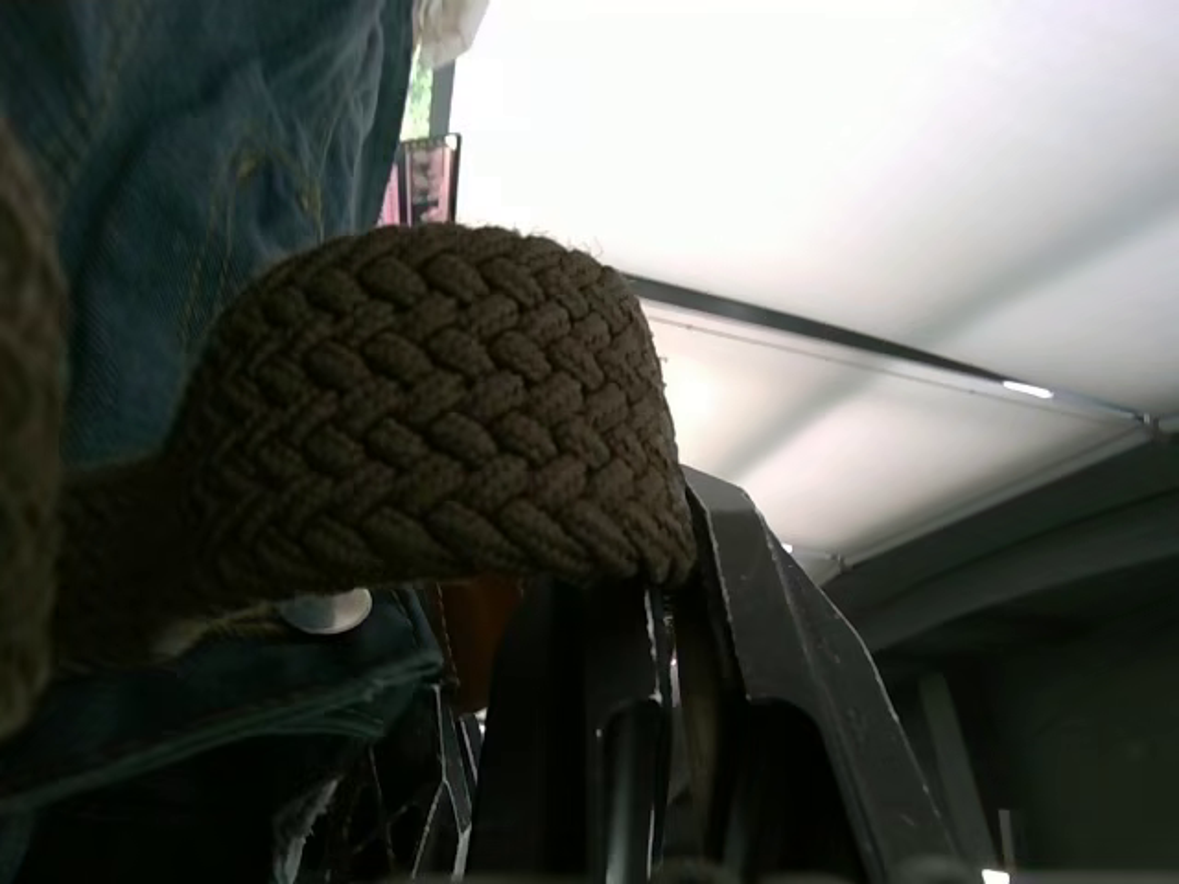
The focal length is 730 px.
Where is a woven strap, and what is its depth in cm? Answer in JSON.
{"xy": [424, 404], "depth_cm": 6.1}
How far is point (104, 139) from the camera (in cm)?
13.6
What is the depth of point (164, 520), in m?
0.067
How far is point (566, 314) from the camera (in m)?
0.069
